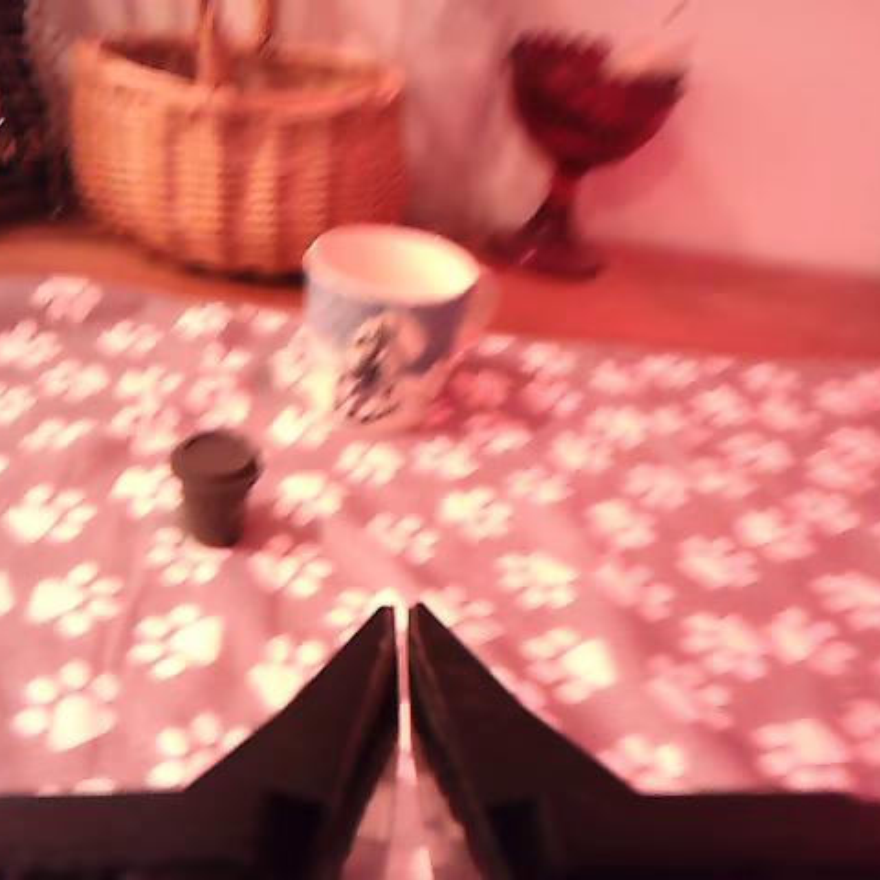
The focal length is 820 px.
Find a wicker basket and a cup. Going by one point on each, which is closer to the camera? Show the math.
Wicker basket: pixel (220, 154), depth ≈ 48.5 cm
Cup: pixel (400, 301), depth ≈ 37.5 cm
Compare the depths: 37.5 < 48.5
Answer: cup
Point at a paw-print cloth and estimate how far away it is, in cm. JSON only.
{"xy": [688, 550], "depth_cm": 37.9}
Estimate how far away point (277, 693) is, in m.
0.285
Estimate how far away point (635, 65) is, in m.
0.543
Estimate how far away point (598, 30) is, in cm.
61.8
